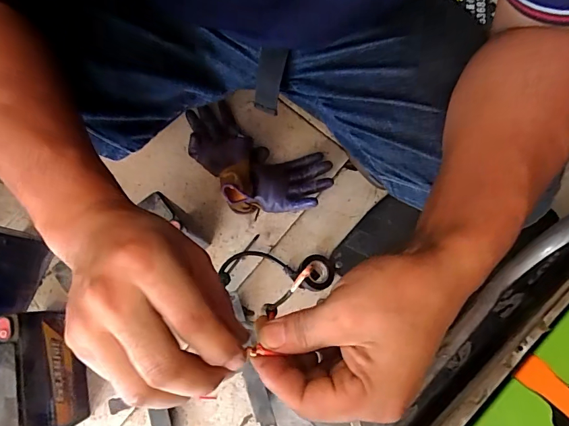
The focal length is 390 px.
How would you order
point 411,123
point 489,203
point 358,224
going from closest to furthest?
point 489,203 → point 411,123 → point 358,224

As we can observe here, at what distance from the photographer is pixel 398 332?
0.209 meters

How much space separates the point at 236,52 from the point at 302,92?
93 mm

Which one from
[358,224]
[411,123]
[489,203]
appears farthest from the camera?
[358,224]

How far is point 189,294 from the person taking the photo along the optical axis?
0.210 meters

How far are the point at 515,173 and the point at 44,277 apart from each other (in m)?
0.738

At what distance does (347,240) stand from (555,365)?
1.179 ft

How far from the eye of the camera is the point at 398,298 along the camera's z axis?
0.215 m

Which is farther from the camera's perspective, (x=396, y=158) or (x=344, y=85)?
(x=344, y=85)

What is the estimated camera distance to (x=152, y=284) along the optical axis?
207mm

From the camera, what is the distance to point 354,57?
42.7 centimetres

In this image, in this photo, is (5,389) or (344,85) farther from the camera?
(5,389)

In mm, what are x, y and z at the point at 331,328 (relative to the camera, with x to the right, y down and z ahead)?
(26, 65, 221)

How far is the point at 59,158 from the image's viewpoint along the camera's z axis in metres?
0.271

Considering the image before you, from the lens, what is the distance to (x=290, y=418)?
25.77 inches

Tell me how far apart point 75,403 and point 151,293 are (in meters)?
0.547

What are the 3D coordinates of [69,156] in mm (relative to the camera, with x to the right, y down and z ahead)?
(-151, -40, 277)

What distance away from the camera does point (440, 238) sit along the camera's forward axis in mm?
241

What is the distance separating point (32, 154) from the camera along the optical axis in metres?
0.266

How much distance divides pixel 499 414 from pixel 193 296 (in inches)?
13.87

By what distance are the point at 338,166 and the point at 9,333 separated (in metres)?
0.563

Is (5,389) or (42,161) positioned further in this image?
(5,389)

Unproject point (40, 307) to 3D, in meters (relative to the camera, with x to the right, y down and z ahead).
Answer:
(-0.429, 0.165, 0.692)
